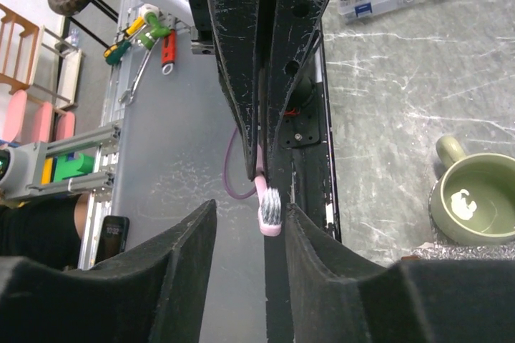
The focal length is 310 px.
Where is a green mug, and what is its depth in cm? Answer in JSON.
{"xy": [488, 196], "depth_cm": 39.5}
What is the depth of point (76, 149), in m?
0.815
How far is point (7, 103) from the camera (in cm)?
212.3
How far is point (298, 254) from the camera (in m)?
0.093
